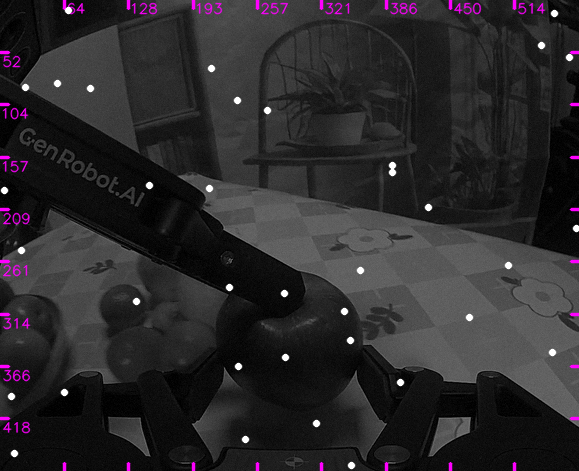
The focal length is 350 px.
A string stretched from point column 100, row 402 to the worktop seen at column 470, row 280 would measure 26.9 cm.
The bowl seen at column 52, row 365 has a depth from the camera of 17.4 cm.
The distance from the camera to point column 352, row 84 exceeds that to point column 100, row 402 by 73.6 cm.
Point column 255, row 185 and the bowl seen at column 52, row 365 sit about 75.6 cm from each other.
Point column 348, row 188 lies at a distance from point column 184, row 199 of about 85.1 cm.
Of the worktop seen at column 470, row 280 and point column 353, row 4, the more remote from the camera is point column 353, row 4.
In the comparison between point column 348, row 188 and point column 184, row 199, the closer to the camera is point column 184, row 199.
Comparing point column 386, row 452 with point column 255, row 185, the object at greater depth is point column 255, row 185.
